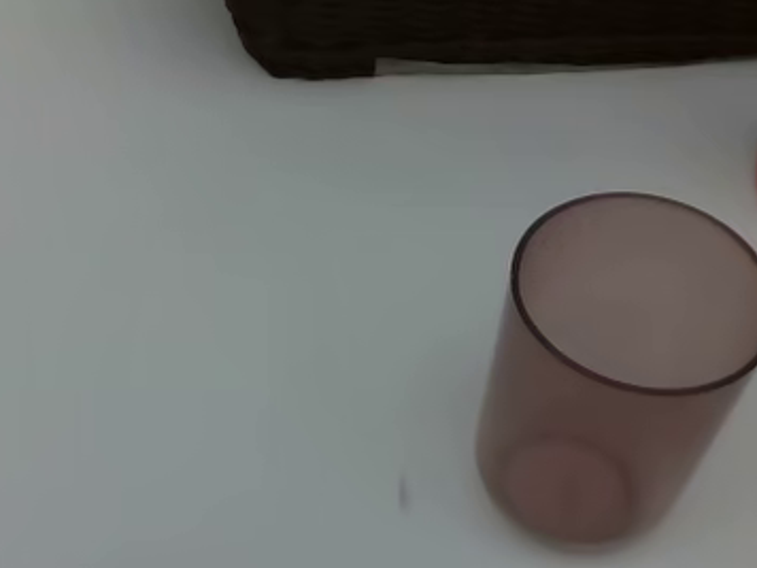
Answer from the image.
The estimate for the length of the mauve cup is 11 cm.
